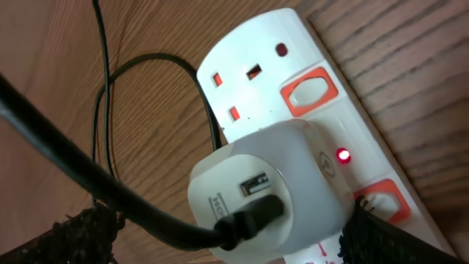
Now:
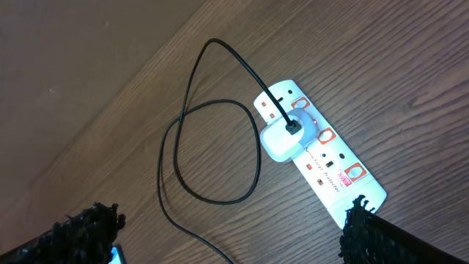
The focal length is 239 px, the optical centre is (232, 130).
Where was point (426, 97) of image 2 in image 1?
out of view
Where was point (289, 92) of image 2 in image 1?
[281, 50]
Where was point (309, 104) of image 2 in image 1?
[335, 90]
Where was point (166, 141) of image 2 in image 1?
[99, 118]
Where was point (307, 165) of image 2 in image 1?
[308, 263]
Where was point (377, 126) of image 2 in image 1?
out of view
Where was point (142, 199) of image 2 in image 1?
[88, 195]
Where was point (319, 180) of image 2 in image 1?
out of view
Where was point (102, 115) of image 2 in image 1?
[39, 66]
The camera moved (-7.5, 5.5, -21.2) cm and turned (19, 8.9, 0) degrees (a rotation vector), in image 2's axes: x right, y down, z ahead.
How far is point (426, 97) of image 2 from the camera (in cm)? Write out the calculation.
In image 1: out of view, so can't triangulate
Estimated depth ≈ 27.4 cm
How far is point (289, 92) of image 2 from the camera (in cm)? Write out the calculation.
In image 1: (281, 50)
Lens distortion: small
With the camera's turn undone = (281, 50) rotated by (-19, -8.9, 0) degrees = (241, 133)
Shift in x = 241 - 289 = -48 px
Pixels from centre = 241 - 232 = 9 px
Depth = (focal length * move right - pixels from centre * move ahead) / shift = (239 * (-7.5) - 9 * (-21.2)) / (-48) = (-1792.5 - (-190.8)) / (-48) = -1601.7 / (-48) = 33.4 cm
